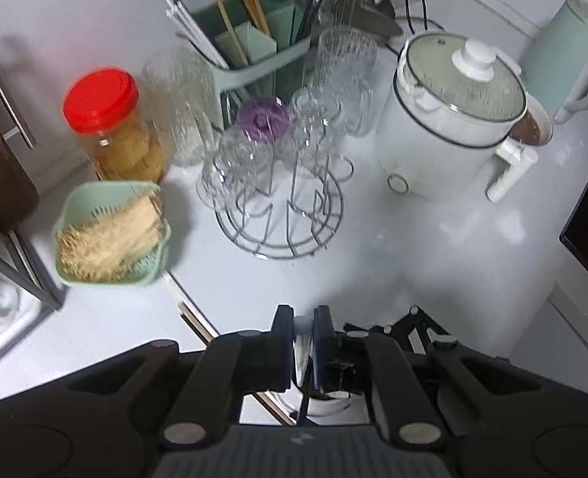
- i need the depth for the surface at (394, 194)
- 55.8cm
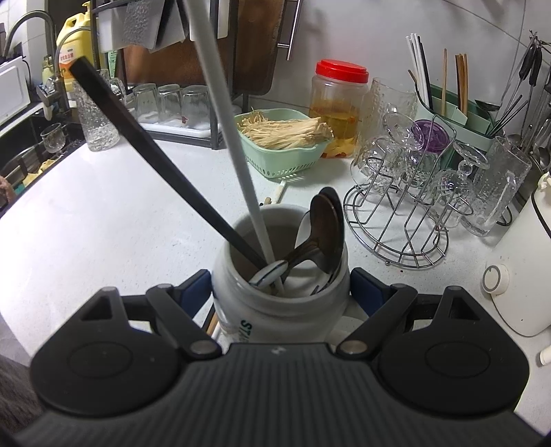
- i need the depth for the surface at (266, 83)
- 41.9cm
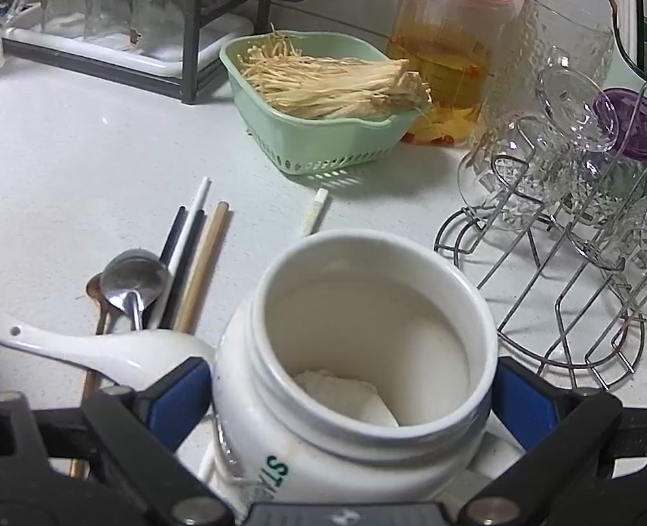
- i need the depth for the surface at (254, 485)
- 11.6cm
